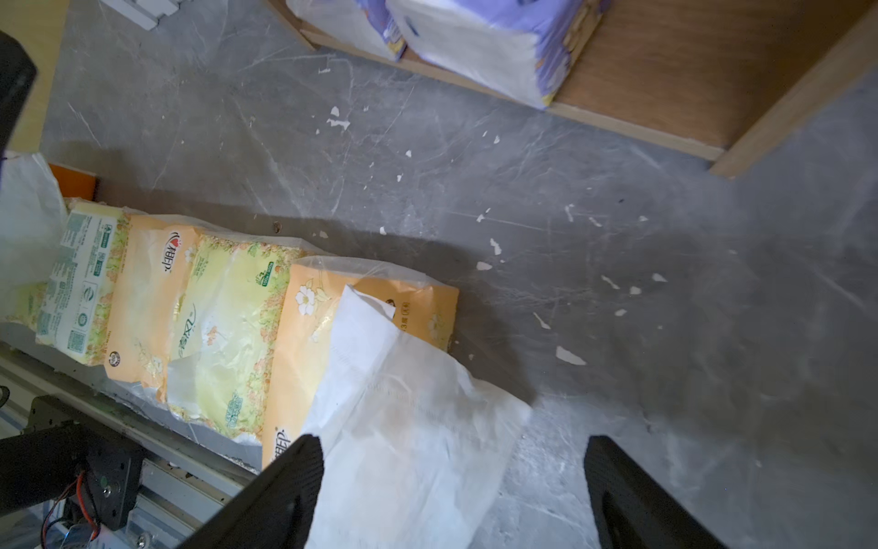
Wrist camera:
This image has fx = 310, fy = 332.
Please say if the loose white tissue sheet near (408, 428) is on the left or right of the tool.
Left
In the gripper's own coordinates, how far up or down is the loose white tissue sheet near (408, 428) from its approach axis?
4 cm down
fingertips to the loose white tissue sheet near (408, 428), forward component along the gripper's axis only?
4 cm
